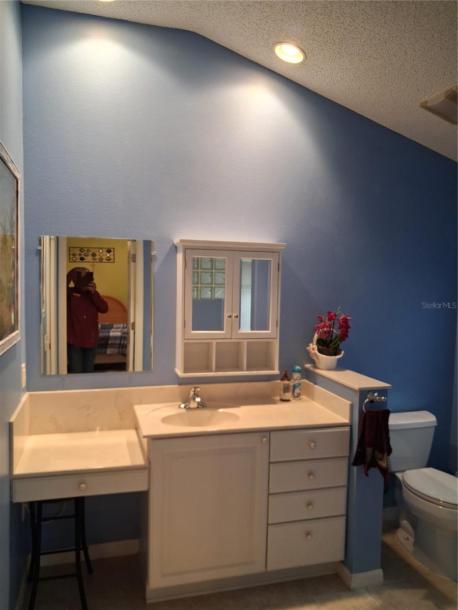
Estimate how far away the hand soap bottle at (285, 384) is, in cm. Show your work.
Endpoints: (286, 370), (285, 401)
Actual size ~ 19.0 cm
Apparent size = sqrt((286 - 285)**2 + (401 - 370)**2) = 31 px
Focal length ~ 480 px
Distance from the camera = focal length * actual size / apparent size = 480 * 19.0 / 31 = 294.2 cm
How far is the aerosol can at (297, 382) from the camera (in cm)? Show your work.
Endpoints: (296, 365), (296, 399)
Actual size ~ 20.8 cm
Apparent size = 399 - 365 = 34 px
Distance from the camera = focal length * actual size / apparent size = 480 * 20.8 / 34 = 293.6 cm
